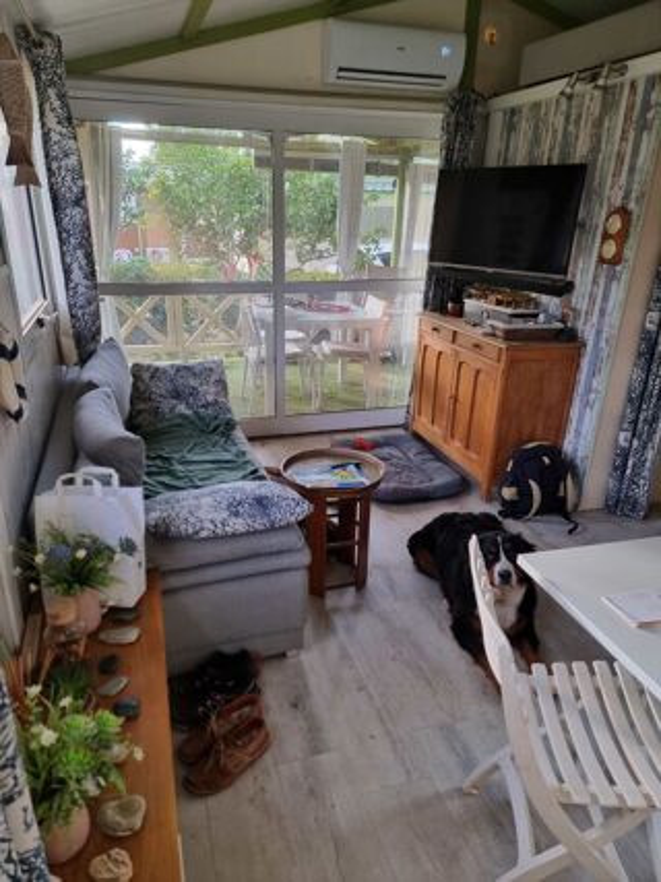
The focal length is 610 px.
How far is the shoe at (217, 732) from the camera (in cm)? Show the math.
Opposite edges: (180, 764), (262, 703)
Actual span across the line of sight ~ 31.1 cm
Apparent span = sqrt((262 - 180)**2 + (764 - 703)**2) = 102 px
Depth = focal length * actual span / apparent span = 610 * 31.1 / 102 = 186.0 cm
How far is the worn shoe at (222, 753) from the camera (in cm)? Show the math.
Opposite edges: (188, 794), (265, 721)
Actual span across the line of sight ~ 31.3 cm
Apparent span = sqrt((265 - 188)**2 + (794 - 721)**2) = 106 px
Depth = focal length * actual span / apparent span = 610 * 31.3 / 106 = 180.1 cm
